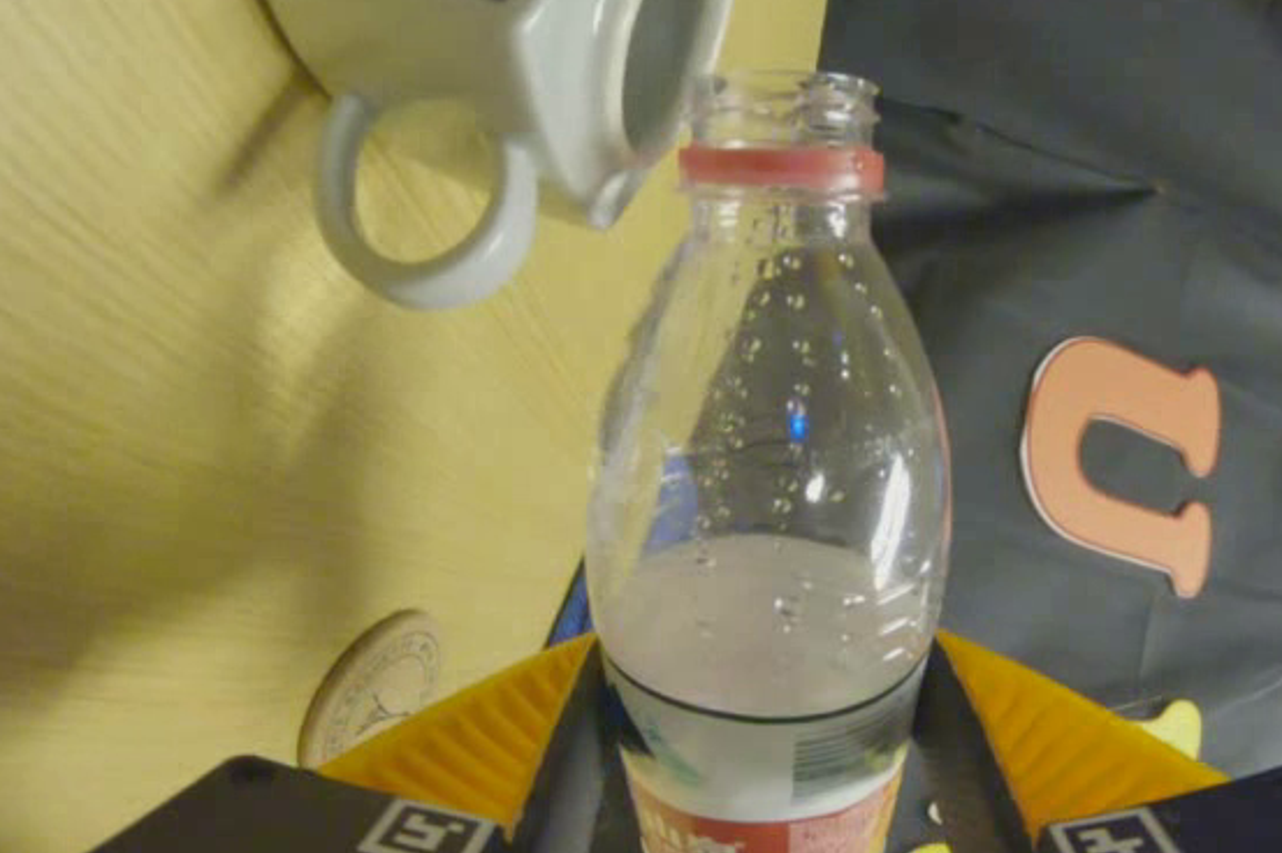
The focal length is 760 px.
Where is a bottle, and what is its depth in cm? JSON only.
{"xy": [766, 511], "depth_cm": 9.8}
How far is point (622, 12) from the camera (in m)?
0.13
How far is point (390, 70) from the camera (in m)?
0.13
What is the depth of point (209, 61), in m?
0.12
